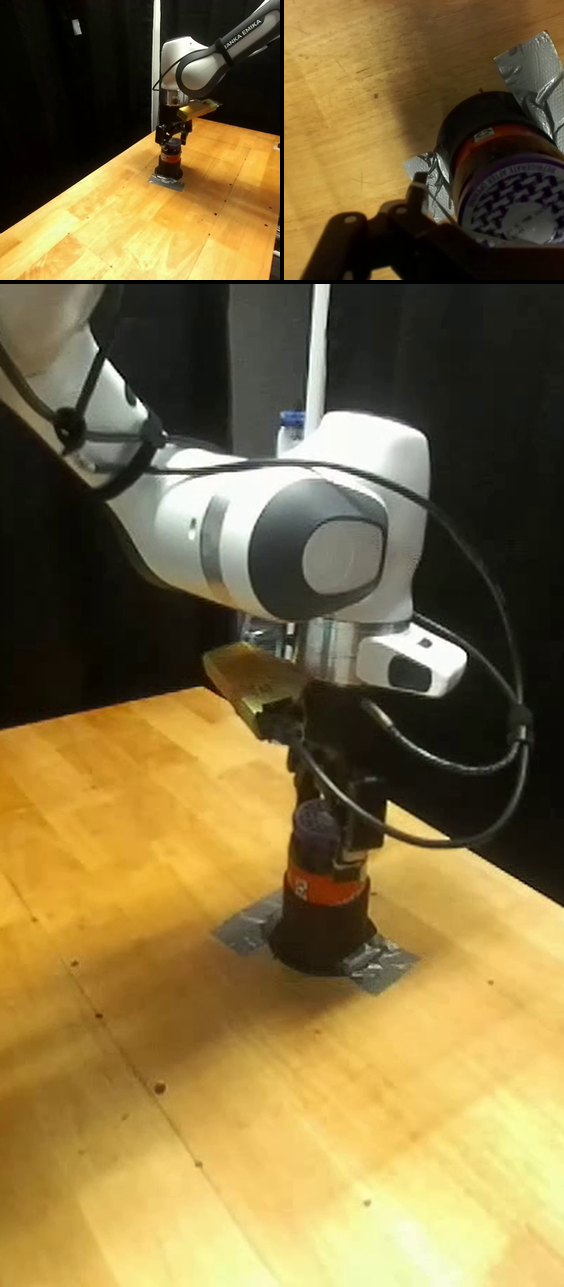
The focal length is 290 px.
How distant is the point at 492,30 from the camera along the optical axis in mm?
230

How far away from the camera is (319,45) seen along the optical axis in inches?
9.81

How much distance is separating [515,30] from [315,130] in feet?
0.65

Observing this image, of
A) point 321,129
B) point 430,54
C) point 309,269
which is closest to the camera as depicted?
point 309,269

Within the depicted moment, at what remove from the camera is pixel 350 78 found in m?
0.25

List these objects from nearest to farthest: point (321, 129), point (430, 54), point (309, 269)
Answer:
1. point (309, 269)
2. point (430, 54)
3. point (321, 129)

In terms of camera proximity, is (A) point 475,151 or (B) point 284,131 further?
(B) point 284,131

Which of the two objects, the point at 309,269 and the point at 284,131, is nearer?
the point at 309,269

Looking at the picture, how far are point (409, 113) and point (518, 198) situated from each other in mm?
146

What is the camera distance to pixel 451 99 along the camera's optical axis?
25.0 centimetres

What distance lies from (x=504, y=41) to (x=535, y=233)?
159 millimetres

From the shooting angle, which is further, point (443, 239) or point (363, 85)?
point (363, 85)

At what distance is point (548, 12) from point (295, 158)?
25.8 centimetres

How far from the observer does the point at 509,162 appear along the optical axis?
133 millimetres

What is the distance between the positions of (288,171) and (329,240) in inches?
8.32

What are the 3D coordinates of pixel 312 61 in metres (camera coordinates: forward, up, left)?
(0.254, 0.067, 0.095)

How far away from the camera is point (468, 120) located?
219mm

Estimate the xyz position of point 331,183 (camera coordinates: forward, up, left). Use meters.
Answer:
(0.285, -0.042, 0.089)

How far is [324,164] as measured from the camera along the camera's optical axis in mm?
281

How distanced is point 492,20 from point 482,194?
0.510ft

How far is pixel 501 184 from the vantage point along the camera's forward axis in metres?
0.13

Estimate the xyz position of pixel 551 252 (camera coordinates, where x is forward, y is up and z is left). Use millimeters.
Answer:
(90, -37, -42)

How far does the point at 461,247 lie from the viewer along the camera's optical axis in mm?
86
